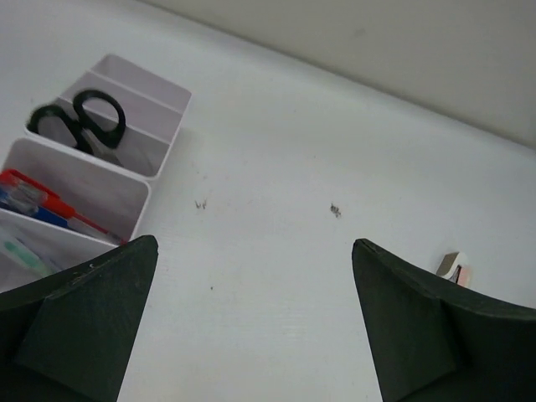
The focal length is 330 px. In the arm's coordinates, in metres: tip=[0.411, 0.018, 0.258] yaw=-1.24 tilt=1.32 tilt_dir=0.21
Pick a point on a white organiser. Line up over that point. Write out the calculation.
White organiser: pixel (109, 193)
Spot straight below the gripper: (167, 303)
Offset right in the image ≈ -0.070 m
Offset up in the image ≈ 0.067 m
Image right, in the arm's axes = (cos(yaw), sin(yaw)) = (cos(-1.24), sin(-1.24)) = (0.325, -0.946)
Image up, in the arm's axes = (-sin(yaw), cos(yaw)) = (0.946, 0.325)
Move = offset right * image right + offset up * image up = -0.070 * (0.325, -0.946) + 0.067 * (0.946, 0.325) = (0.041, 0.088) m
New position = tip + move = (0.411, 0.018) + (0.041, 0.088) = (0.452, 0.106) m
Length of the move = sqrt(0.041^2 + 0.088^2) = 0.097 m
Lined up already (within 0.02 m)? 0.097 >= 0.02, so no
